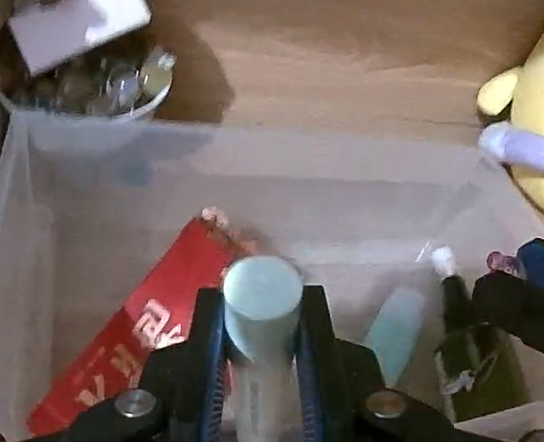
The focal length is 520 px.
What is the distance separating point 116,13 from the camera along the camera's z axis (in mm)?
249

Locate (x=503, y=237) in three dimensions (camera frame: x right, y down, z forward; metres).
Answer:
(0.129, 0.011, 0.271)

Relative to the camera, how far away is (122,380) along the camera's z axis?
195 millimetres

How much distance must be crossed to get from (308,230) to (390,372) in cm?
10.1

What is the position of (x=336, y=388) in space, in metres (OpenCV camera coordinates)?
(0.011, 0.029, 0.087)

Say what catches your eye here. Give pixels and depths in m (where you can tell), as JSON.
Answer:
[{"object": "pale green capped tube", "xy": [258, 302], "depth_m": 0.111}, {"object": "red packet", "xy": [127, 344], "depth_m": 0.205}, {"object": "clear plastic bin", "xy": [8, 251]}]

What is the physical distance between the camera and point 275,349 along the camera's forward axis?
11.4cm

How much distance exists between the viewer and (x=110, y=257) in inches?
10.27

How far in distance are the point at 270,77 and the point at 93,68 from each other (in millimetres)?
151

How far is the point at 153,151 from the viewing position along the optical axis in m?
0.23

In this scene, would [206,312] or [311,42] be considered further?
[311,42]

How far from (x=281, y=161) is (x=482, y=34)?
0.25 meters

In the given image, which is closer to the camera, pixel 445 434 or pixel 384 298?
pixel 445 434

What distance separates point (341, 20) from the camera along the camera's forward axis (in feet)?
1.19

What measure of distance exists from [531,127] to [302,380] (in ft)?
1.12

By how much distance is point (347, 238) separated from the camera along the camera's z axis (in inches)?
12.45

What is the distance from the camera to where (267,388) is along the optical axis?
124 millimetres

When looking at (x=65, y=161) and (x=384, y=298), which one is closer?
(x=65, y=161)
